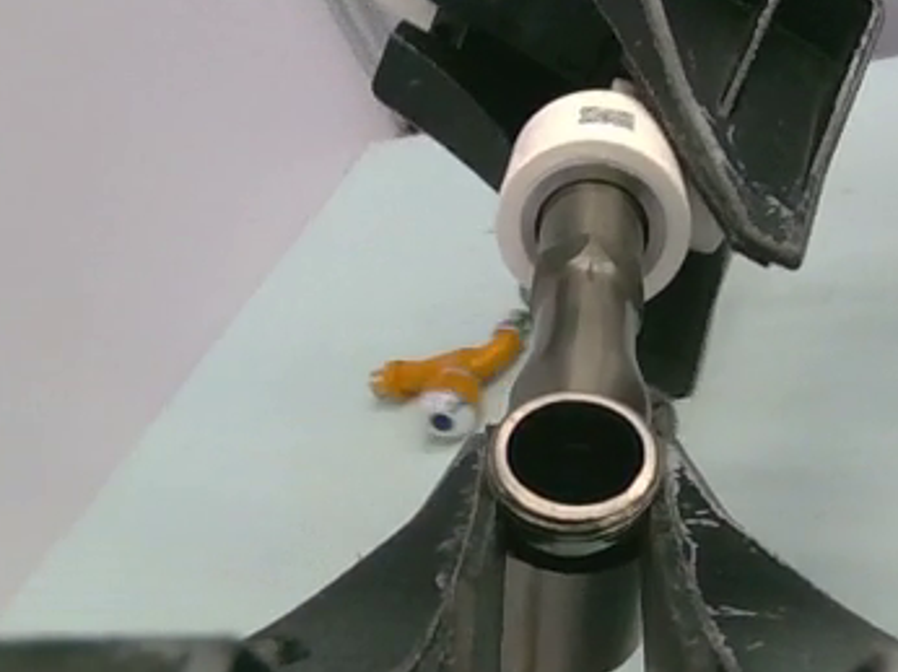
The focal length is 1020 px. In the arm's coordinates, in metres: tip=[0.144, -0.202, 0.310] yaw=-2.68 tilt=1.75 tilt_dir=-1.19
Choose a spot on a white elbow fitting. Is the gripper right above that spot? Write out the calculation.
White elbow fitting: pixel (595, 133)
Where the gripper would land: (577, 467)
Offset right in the picture ≈ 0.011 m
Offset up in the picture ≈ 0.068 m
Picture right, in the arm's axes = (cos(yaw), sin(yaw)) = (cos(-2.68), sin(-2.68)) = (-0.895, -0.445)
Picture up, in the arm's axes = (-sin(yaw), cos(yaw)) = (0.445, -0.895)
Move = offset right × picture right + offset up × picture up = 0.011 × (-0.895, -0.445) + 0.068 × (0.445, -0.895) = (0.020, -0.066) m
New position = tip + move = (0.144, -0.202) + (0.020, -0.066) = (0.164, -0.268) m
Length of the move = √(0.020² + (-0.066)²) = 0.069 m
Lined up (within 0.02 m)? 0.069 ≥ 0.02, so no
